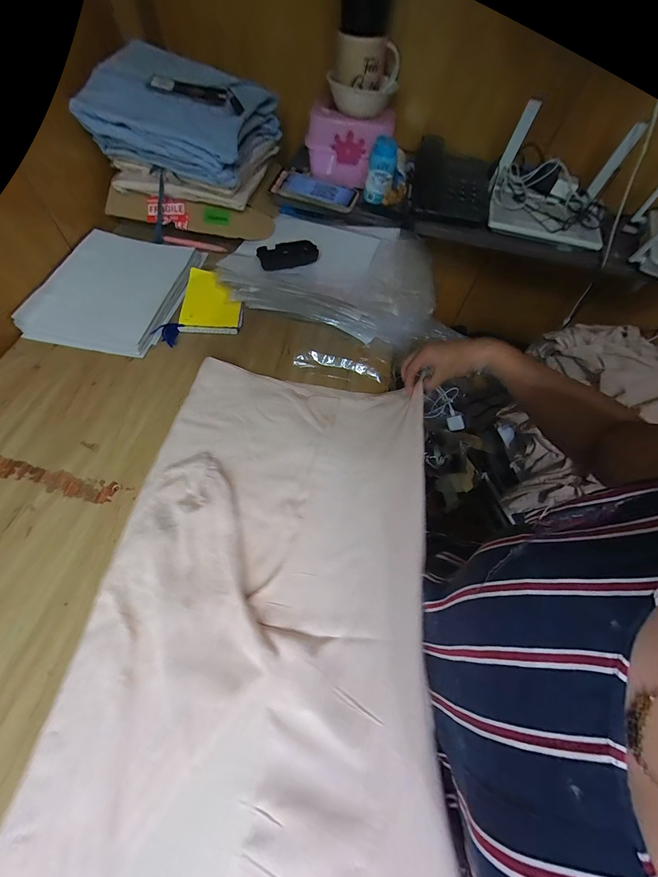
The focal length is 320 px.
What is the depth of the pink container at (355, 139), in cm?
64.4
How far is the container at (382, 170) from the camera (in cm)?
62.7
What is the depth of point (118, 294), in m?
0.562
